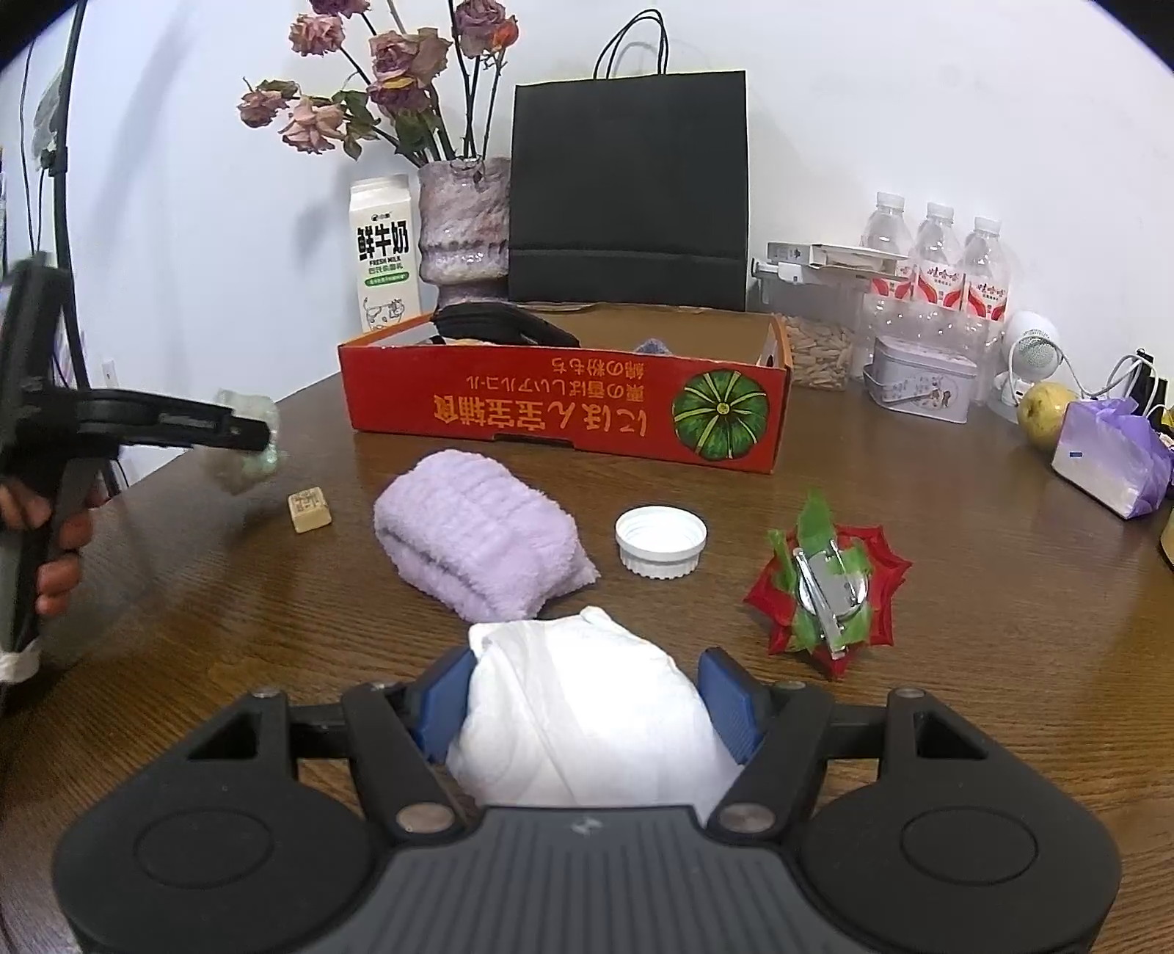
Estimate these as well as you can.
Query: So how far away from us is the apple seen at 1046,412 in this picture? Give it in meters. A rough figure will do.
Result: 0.37m.
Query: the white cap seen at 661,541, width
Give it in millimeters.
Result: 40mm.
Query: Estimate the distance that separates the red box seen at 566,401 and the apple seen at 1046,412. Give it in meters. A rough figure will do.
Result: 0.45m.
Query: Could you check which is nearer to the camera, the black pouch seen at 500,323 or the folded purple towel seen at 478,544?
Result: The folded purple towel.
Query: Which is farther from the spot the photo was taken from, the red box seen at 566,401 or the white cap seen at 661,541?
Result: The red box.
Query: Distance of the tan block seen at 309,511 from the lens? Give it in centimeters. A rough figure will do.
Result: 27cm.
